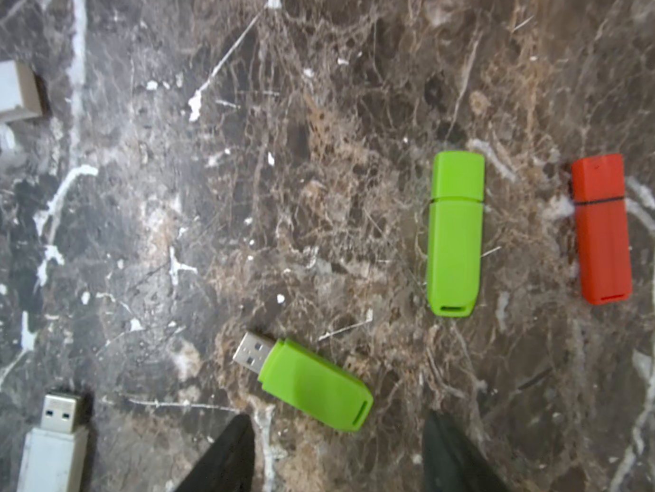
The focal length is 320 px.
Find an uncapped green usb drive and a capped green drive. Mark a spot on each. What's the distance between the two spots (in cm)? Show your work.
Uncapped green usb drive: at (310, 383), depth ≈ 12.2 cm
Capped green drive: at (453, 240), depth ≈ 12.2 cm
Difference in the image plane ≈ 7.5 cm
Depth difference = 12.2 − 12.2 = 0.0 cm
Total distance = √(difference in the image plane² + depth difference²) = √(7.5² + 0.0²) = 7.5 cm
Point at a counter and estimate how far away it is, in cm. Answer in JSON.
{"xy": [231, 186], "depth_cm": 12.5}
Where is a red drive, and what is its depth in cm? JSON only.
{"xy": [602, 230], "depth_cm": 12.6}
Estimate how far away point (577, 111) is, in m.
0.132
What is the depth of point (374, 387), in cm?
13.3
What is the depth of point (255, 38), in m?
0.122
